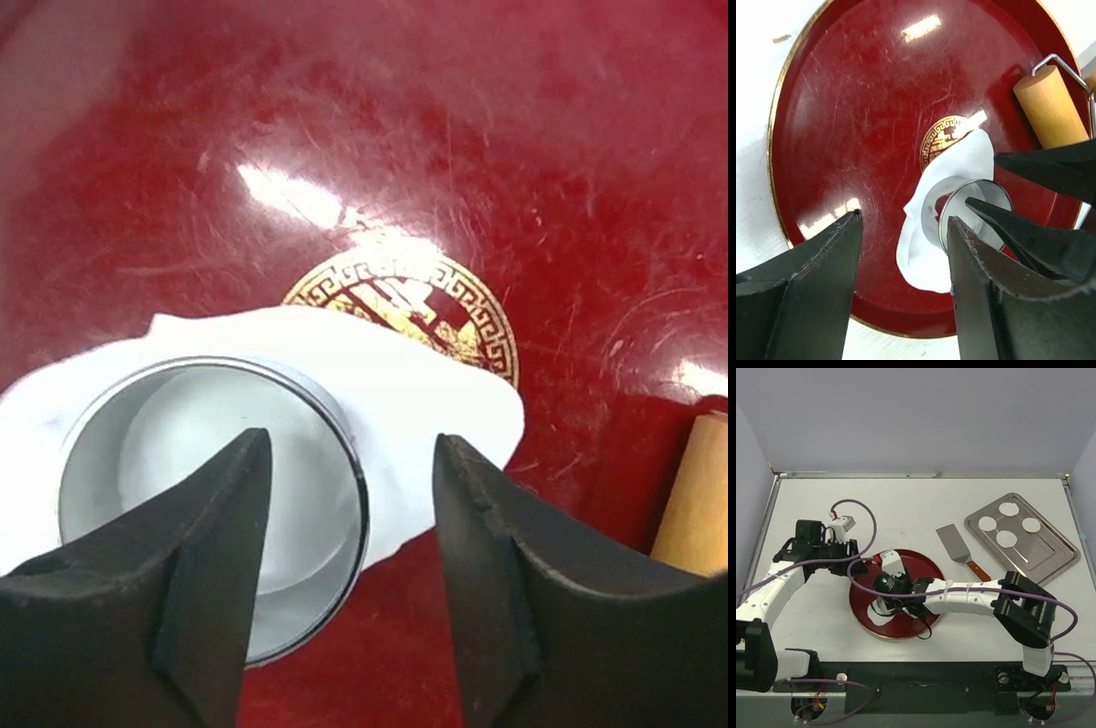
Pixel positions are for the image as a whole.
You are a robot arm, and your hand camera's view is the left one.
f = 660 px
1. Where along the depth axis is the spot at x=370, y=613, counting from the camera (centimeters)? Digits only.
19.1
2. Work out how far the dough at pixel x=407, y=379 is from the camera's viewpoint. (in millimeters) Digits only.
184
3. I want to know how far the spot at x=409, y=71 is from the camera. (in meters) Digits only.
0.178
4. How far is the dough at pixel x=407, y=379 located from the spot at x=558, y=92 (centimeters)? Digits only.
8.9
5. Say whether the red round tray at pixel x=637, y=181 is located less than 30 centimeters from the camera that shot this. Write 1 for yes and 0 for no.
1
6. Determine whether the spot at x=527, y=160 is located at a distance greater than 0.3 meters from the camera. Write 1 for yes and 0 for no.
0
